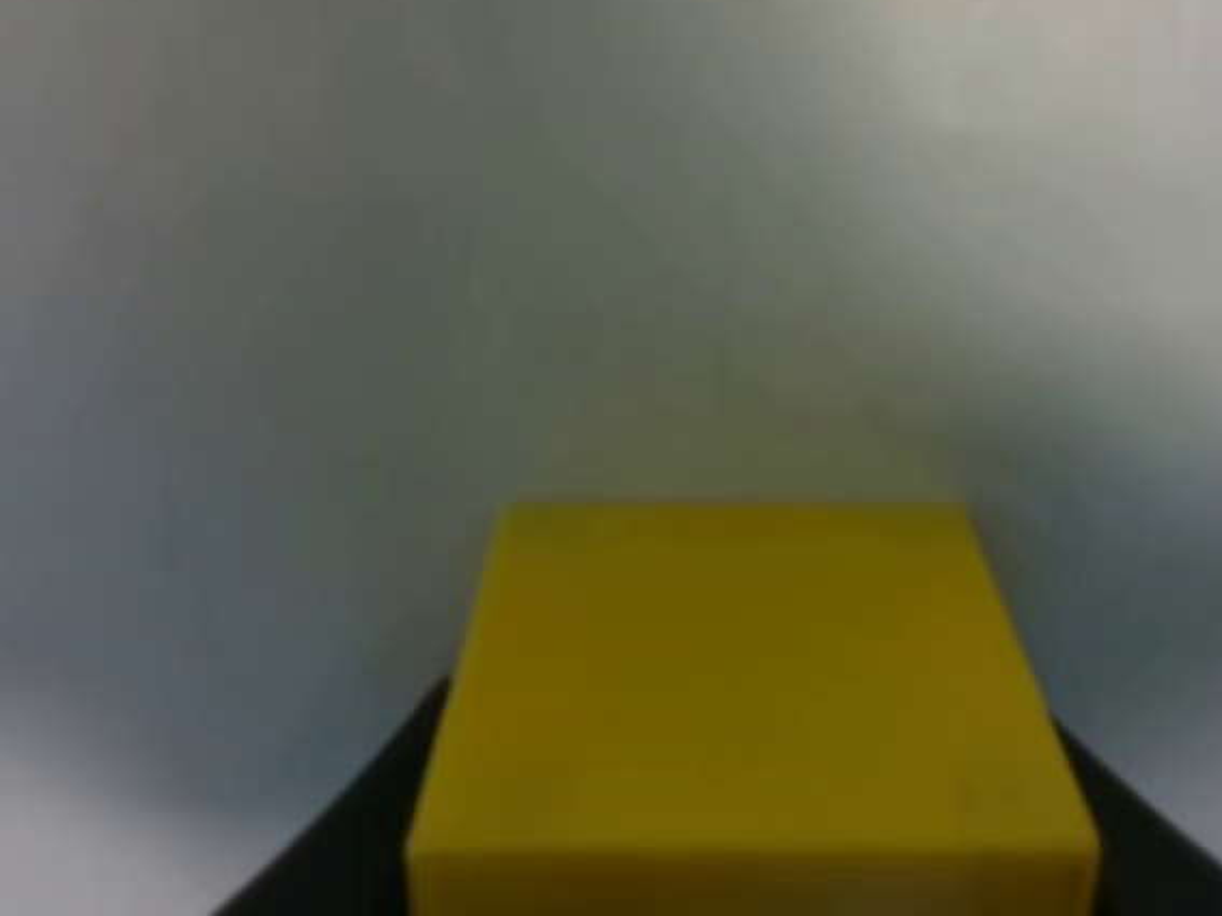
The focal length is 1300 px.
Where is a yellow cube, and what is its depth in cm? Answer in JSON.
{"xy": [720, 710], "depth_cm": 9.4}
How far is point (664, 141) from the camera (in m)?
0.099
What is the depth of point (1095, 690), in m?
0.126
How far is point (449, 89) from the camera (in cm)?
9.7
